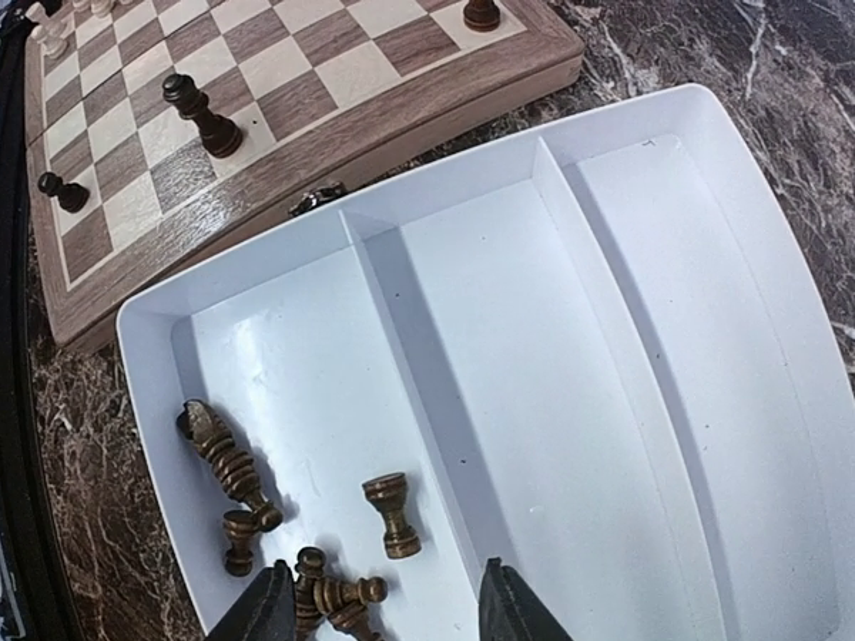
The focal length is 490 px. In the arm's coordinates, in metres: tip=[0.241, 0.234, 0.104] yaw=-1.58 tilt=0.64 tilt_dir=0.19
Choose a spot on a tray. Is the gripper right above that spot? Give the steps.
Tray: at (565, 324)
Where the gripper would land: (422, 518)
Gap right in the image ≈ 0.057 m
Gap up in the image ≈ 0.075 m
Image right, in the arm's axes = (cos(yaw), sin(yaw)) = (cos(-1.58), sin(-1.58)) = (-0.009, -1.000)
Image up, in the arm's axes = (-sin(yaw), cos(yaw)) = (1.000, -0.009)
Move = gap right * image right + gap up * image up = 0.057 * (-0.009, -1.000) + 0.075 * (1.000, -0.009) = (0.074, -0.058) m
Goal = tip + move = (0.241, 0.234) + (0.074, -0.058) = (0.315, 0.176) m
Distance to move = sqrt(0.074^2 + (-0.058)^2) = 0.094 m
Lined up (within 0.02 m)? 0.094 >= 0.02, so no
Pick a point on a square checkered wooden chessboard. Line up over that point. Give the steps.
Square checkered wooden chessboard: at (280, 64)
Where the gripper would land: (422, 518)
Gap right in the image ≈ -0.061 m
Gap up in the image ≈ 0.201 m
Image right, in the arm's axes = (cos(yaw), sin(yaw)) = (cos(-1.58), sin(-1.58)) = (-0.009, -1.000)
Image up, in the arm's axes = (-sin(yaw), cos(yaw)) = (1.000, -0.009)
Move = gap right * image right + gap up * image up = -0.061 * (-0.009, -1.000) + 0.201 * (1.000, -0.009) = (0.202, 0.059) m
Goal = tip + move = (0.241, 0.234) + (0.202, 0.059) = (0.443, 0.293) m
Distance to move = sqrt(0.202^2 + 0.059^2) = 0.210 m
Lined up already (within 0.02 m)? 0.210 >= 0.02, so no
